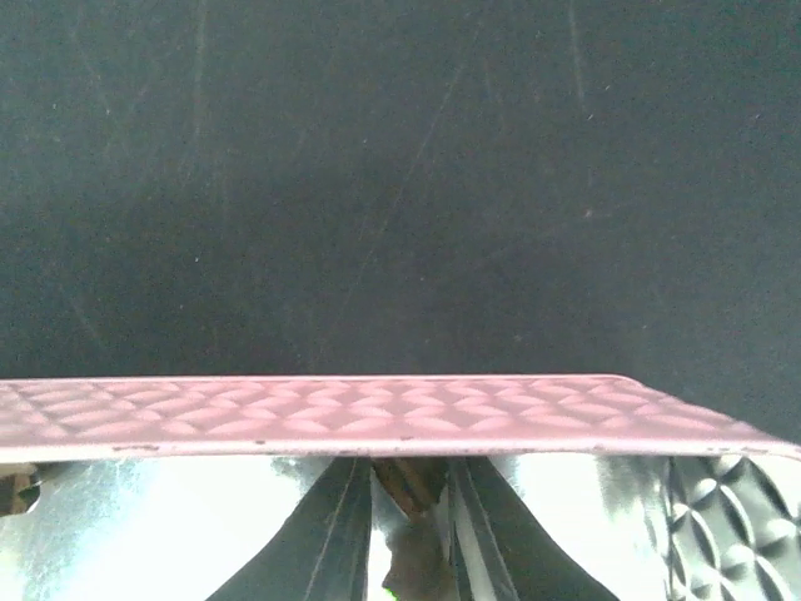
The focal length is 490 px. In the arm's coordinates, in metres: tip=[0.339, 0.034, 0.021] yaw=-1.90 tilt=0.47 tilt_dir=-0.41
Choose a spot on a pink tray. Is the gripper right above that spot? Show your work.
Pink tray: pixel (104, 418)
Where the gripper would land: (408, 467)
Gap right in the image ≈ -0.047 m
Gap up in the image ≈ 0.016 m
Image right, in the arm's axes = (cos(yaw), sin(yaw)) = (cos(-1.90), sin(-1.90)) = (-0.323, -0.946)
Image up, in the arm's axes = (-sin(yaw), cos(yaw)) = (0.946, -0.323)
Move = gap right × image right + gap up × image up = -0.047 × (-0.323, -0.946) + 0.016 × (0.946, -0.323) = (0.030, 0.039) m
Target = tip + move = (0.339, 0.034) + (0.030, 0.039) = (0.369, 0.073) m
Length of the move = √(0.030² + 0.039²) = 0.049 m
Lined up (within 0.02 m)? 0.049 ≥ 0.02, so no
